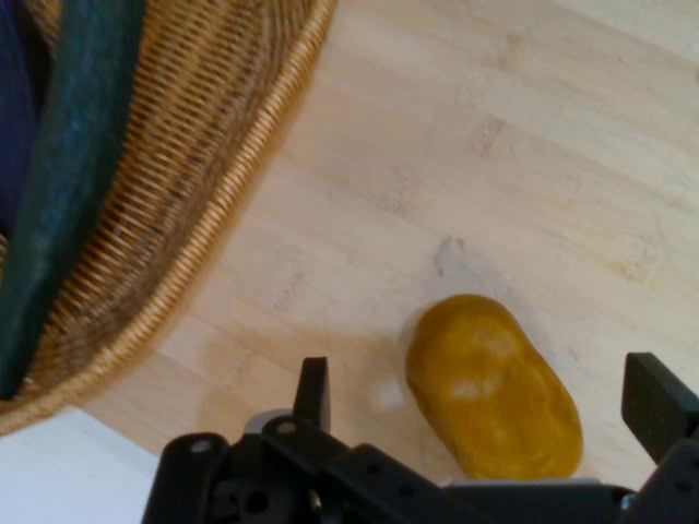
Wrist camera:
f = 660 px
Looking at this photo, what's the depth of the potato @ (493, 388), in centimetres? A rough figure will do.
Looks like 28 cm.
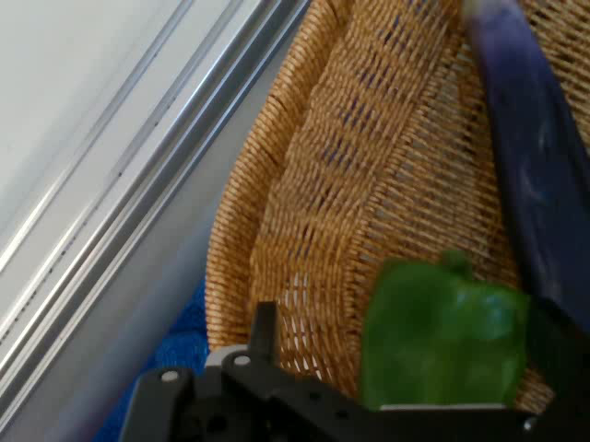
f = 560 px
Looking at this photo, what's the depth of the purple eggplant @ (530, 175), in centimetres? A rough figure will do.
Looks like 24 cm.
